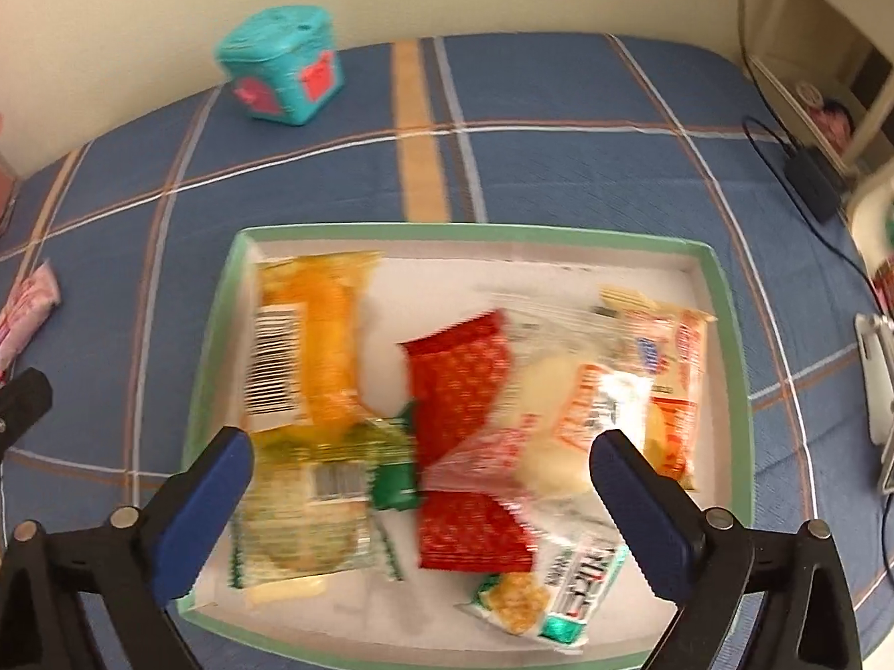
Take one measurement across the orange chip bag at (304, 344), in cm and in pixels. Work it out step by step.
Physical span ≈ 4.1 cm
Opposite edges: (254, 341), (356, 348)
Span in pixels = √((356 - 254)² + (348 - 341)²) = 102 px
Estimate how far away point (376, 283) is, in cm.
24.0
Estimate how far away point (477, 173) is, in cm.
26.3
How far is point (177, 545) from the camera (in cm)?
6.3
